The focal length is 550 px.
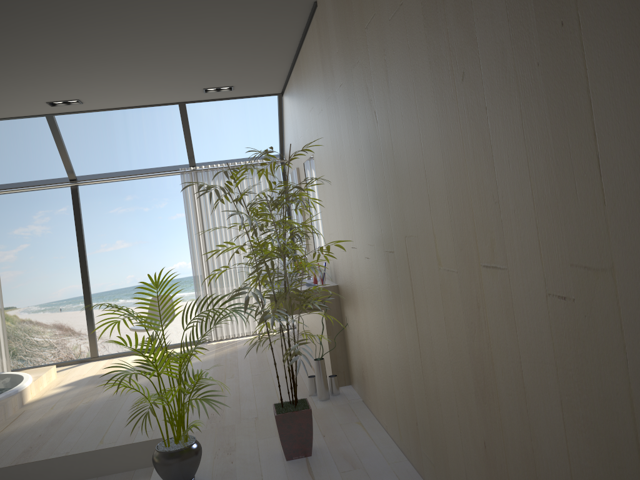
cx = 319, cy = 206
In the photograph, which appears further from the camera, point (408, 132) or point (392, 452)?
point (392, 452)

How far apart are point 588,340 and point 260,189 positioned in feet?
18.4

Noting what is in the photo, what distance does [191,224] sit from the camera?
652cm

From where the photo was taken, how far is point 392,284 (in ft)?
9.07

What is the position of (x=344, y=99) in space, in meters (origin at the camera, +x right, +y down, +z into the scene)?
(0.15, -0.64, 3.28)

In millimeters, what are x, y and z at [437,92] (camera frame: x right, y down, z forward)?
(406, -393, 1907)

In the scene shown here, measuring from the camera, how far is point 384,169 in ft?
8.69

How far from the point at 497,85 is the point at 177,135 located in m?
16.1

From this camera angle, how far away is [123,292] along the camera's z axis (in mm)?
16127

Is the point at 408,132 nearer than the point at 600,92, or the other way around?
the point at 600,92

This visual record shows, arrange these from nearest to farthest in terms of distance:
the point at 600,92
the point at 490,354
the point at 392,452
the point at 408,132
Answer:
the point at 600,92 → the point at 490,354 → the point at 408,132 → the point at 392,452

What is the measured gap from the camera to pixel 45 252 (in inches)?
603

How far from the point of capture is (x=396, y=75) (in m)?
2.31

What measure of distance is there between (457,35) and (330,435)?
252 centimetres

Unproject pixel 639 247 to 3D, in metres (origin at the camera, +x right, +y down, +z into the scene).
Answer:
(0.61, 0.08, 1.05)

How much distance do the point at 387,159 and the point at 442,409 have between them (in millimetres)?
1115

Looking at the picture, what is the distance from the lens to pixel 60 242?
15.5m

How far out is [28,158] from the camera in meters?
15.3

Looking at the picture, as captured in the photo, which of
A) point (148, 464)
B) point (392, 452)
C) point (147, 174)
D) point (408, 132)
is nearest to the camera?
point (408, 132)

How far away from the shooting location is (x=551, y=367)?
141 cm

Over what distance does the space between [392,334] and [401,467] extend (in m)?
0.66

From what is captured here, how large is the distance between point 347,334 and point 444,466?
1853 mm

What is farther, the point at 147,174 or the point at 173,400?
the point at 147,174
